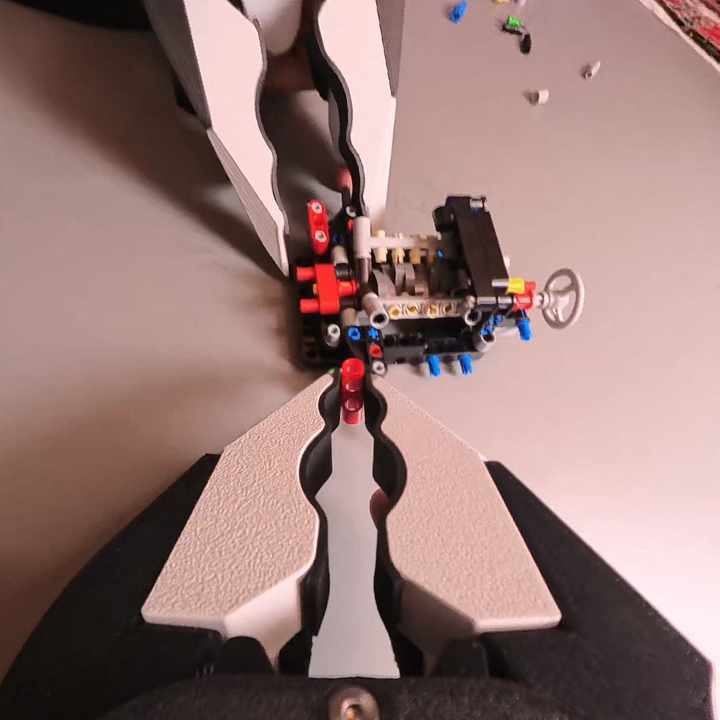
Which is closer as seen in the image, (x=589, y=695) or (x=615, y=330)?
(x=589, y=695)

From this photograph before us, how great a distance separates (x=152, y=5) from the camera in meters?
0.170

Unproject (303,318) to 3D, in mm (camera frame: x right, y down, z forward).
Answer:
(-26, -17, 200)

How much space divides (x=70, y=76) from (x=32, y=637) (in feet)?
0.959

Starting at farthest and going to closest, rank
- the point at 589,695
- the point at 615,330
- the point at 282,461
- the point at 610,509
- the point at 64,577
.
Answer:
the point at 615,330, the point at 610,509, the point at 64,577, the point at 282,461, the point at 589,695

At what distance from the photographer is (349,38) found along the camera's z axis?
0.188 meters

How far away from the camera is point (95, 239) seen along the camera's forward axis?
0.687ft

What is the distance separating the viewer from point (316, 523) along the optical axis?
0.247 ft

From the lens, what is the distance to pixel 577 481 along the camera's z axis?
193 millimetres

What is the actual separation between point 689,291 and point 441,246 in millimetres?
172

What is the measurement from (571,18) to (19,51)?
376mm

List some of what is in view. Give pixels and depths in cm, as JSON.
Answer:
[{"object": "red beam", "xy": [352, 402], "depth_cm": 14.1}]

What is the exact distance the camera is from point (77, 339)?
7.29 inches

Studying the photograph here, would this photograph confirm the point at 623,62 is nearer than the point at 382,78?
No

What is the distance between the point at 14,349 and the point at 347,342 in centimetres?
13.8

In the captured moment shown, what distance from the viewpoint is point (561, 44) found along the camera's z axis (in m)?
0.351

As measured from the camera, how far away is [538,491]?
0.617 ft

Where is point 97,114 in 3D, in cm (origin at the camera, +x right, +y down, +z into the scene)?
(-13.8, -12.6, 24.4)
